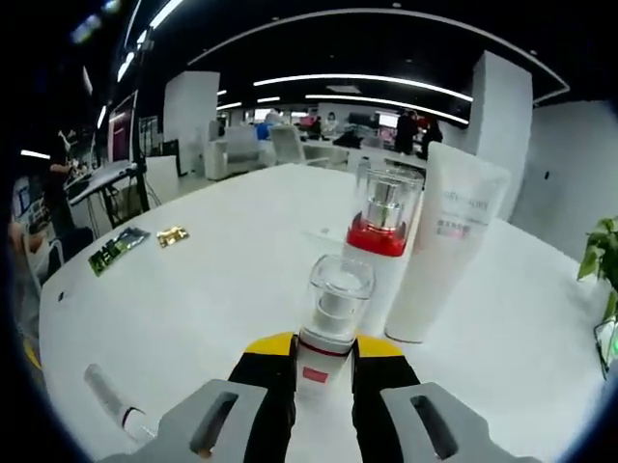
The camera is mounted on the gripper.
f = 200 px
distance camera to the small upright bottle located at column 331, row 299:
8 cm
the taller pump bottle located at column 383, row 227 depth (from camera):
12 cm
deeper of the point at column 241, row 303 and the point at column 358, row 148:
The point at column 358, row 148
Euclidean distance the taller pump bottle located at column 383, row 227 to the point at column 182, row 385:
22 cm
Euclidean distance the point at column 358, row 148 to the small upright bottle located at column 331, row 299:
250 cm
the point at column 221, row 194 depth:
54 cm
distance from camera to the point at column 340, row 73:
356 cm
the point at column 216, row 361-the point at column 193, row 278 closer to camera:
The point at column 216, row 361
